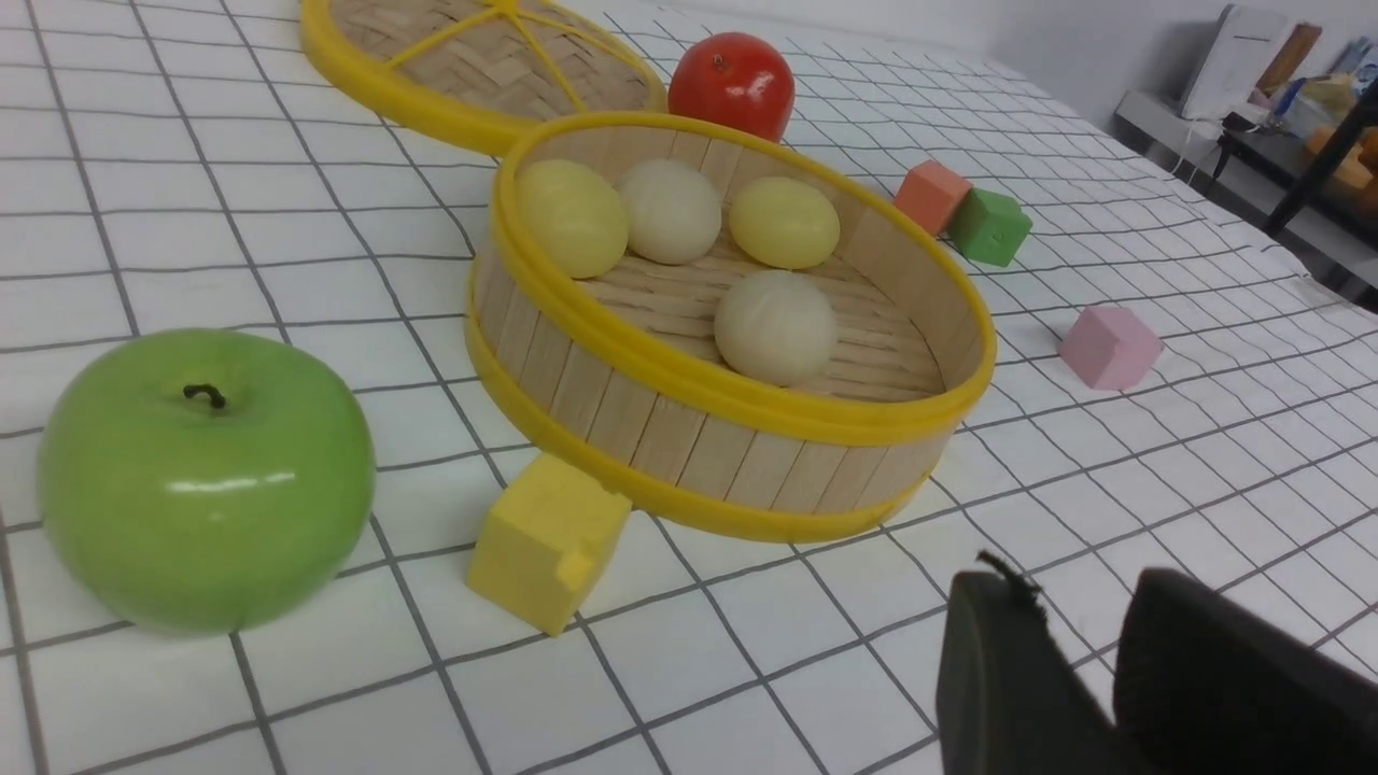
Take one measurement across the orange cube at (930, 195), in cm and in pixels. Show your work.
Physical size ≈ 3.8 cm
Opposite edges: (905, 179), (955, 211)
Apparent size = √((955 − 905)² + (211 − 179)²) = 59 px
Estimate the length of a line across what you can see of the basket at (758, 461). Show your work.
Physical size ≈ 18.8 cm
Opposite edges: (492, 217), (944, 443)
Apparent size = √((944 − 492)² + (443 − 217)²) = 505 px
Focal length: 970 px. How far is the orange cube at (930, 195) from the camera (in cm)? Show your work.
Depth = focal length × physical size / apparent size = 970 × 3.8 / 59 = 62.5 cm
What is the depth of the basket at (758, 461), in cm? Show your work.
Depth = focal length × physical size / apparent size = 970 × 18.8 / 505 = 36.1 cm
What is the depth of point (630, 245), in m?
0.430
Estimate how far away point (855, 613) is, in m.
0.349
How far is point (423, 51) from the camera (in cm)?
53.3
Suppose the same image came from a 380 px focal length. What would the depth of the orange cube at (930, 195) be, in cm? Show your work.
Depth = focal length × physical size / apparent size = 380 × 3.8 / 59 = 24.5 cm
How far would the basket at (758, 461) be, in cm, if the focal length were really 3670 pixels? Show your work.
Depth = focal length × physical size / apparent size = 3670 × 18.8 / 505 = 136.6 cm
